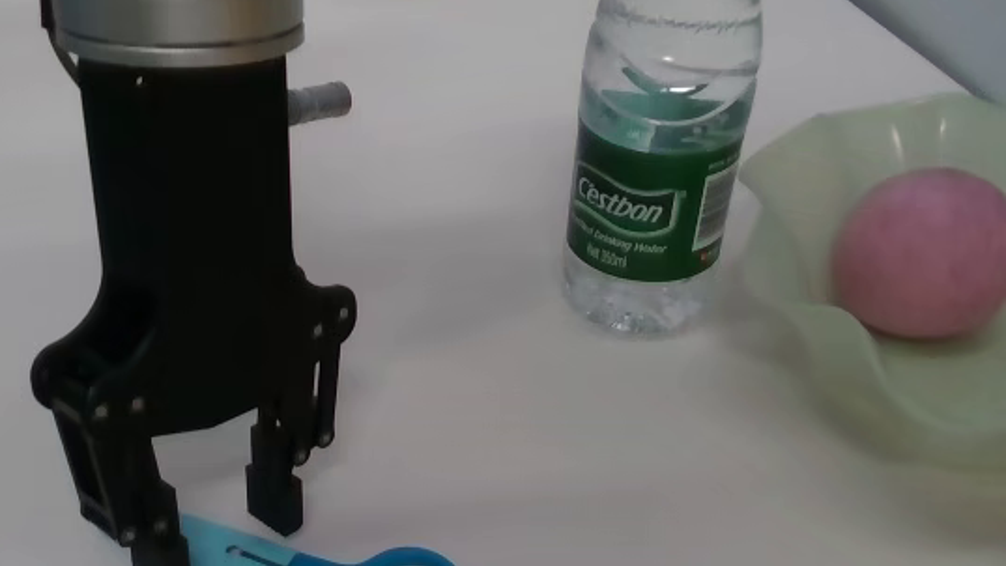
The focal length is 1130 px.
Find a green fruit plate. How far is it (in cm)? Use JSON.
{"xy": [857, 378], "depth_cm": 37.8}
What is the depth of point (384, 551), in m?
0.355
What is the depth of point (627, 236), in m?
0.414
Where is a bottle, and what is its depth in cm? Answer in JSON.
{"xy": [661, 154], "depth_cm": 39.2}
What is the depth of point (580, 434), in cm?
40.3
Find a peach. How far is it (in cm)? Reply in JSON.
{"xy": [926, 253], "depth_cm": 41.1}
